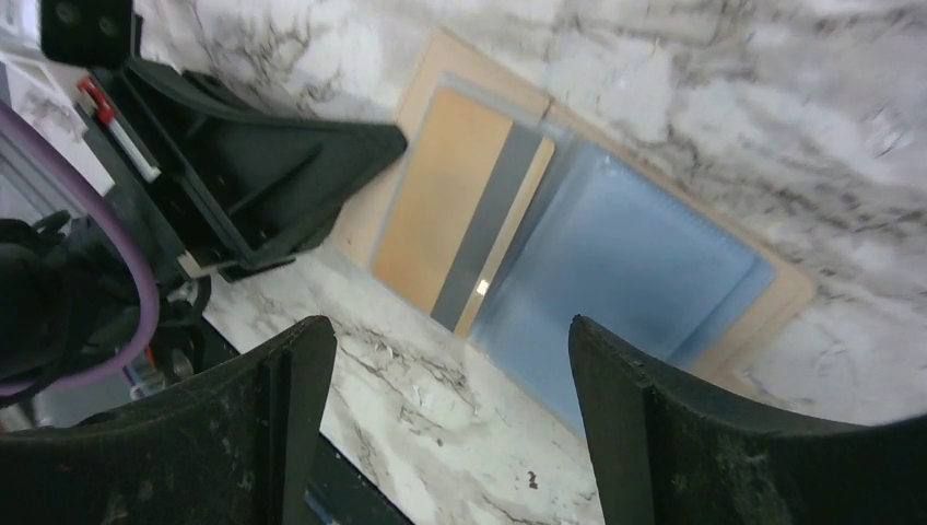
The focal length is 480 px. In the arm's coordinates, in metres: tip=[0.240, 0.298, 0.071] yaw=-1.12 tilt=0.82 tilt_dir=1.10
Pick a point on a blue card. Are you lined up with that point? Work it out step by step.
Blue card: pixel (630, 263)
Where the gripper would land if it went straight down: (520, 287)
Error right in the image ≈ 0.041 m
Error up in the image ≈ 0.013 m
Image right, in the arm's axes = (cos(yaw), sin(yaw)) = (cos(-1.12), sin(-1.12)) = (0.436, -0.900)
Image up, in the arm's axes = (-sin(yaw), cos(yaw)) = (0.900, 0.436)
Move = error right · image right + error up · image up = 0.041 · (0.436, -0.900) + 0.013 · (0.900, 0.436) = (0.030, -0.031) m
Target = tip + move = (0.240, 0.298) + (0.030, -0.031) = (0.270, 0.267) m
Distance to move = √(0.030² + (-0.031)²) = 0.043 m
Lined up (within 0.02 m)? 0.043 ≥ 0.02, so no
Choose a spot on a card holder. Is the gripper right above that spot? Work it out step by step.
Card holder: pixel (437, 61)
Where the gripper would land if it went straight down: (520, 287)
Error right in the image ≈ -0.038 m
Error up in the image ≈ 0.087 m
Image right, in the arm's axes = (cos(yaw), sin(yaw)) = (cos(-1.12), sin(-1.12)) = (0.436, -0.900)
Image up, in the arm's axes = (-sin(yaw), cos(yaw)) = (0.900, 0.436)
Move = error right · image right + error up · image up = -0.038 · (0.436, -0.900) + 0.087 · (0.900, 0.436) = (0.062, 0.072) m
Target = tip + move = (0.240, 0.298) + (0.062, 0.072) = (0.302, 0.370) m
Distance to move = √(0.062² + 0.072²) = 0.095 m
Lined up (within 0.02 m)? 0.095 ≥ 0.02, so no
